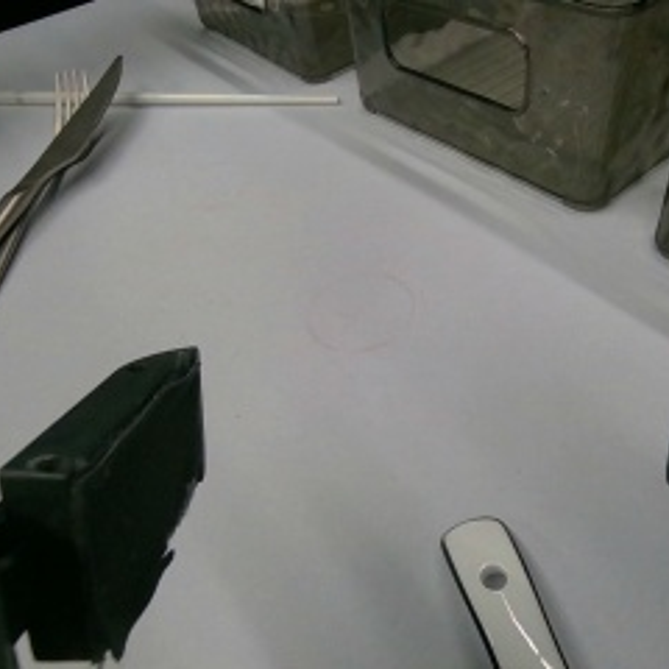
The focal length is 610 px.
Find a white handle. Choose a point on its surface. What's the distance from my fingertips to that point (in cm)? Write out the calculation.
Where the fingertips would meet: at (423, 369), depth: about 11.2 cm
White handle: at (508, 600), depth: about 13.5 cm
Ahead = object depth - fingertip depth = 13.5 - 11.2 = 2.3 cm
Right of the fingertips: about 2.1 cm
Down from the fingertips: about 5.3 cm
Distance = sqrt(ahead^2 + right^2 + down^2) = sqrt(2.3^2 + 2.1^2 + 5.3^2) = 6.1 cm
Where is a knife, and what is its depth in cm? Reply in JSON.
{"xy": [9, 210], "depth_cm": 27.7}
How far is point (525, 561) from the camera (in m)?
0.152
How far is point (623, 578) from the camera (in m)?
0.146
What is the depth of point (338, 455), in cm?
18.0
